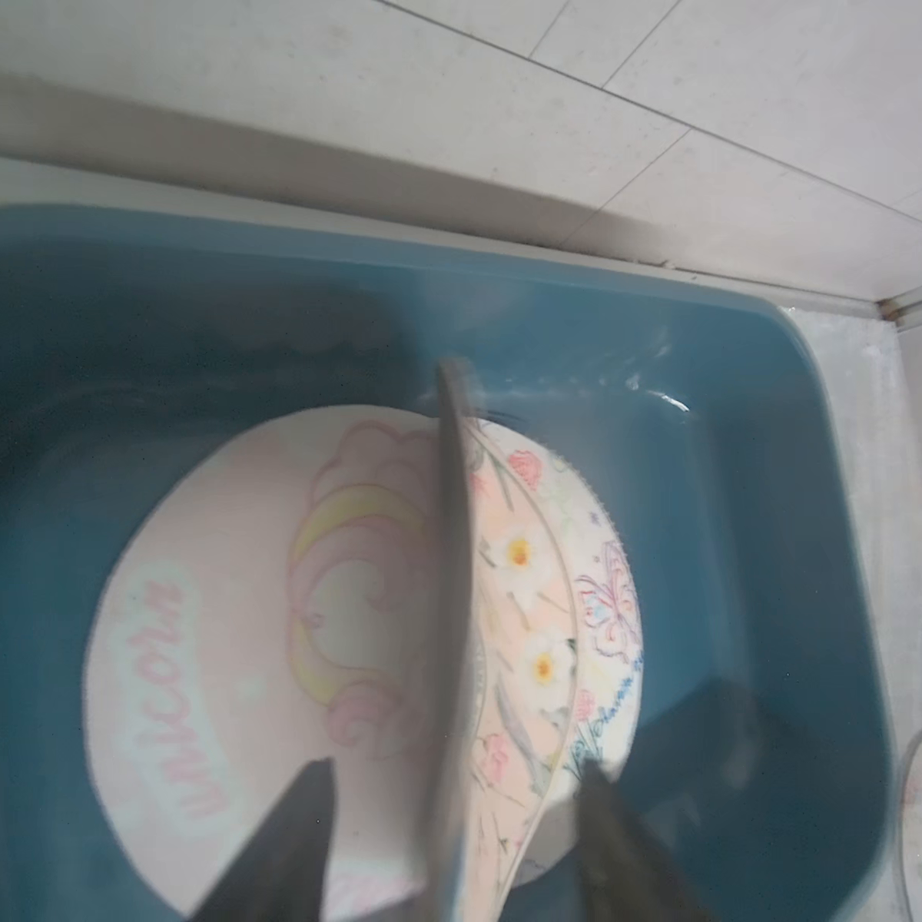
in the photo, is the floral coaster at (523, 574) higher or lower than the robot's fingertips In the photo, the floral coaster at (523, 574) appears higher than the robot's fingertips.
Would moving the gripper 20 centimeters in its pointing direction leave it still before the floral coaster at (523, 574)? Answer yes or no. No.
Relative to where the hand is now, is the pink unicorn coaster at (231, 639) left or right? Left.
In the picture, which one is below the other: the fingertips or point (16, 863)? Point (16, 863) appears below the fingertips in the picture.
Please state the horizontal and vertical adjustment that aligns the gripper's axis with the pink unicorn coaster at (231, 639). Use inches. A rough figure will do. 3 inches to the left, 1 inch down.
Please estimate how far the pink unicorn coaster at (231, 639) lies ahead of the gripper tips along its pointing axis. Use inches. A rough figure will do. 2 inches.
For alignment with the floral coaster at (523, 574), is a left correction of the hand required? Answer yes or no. No.
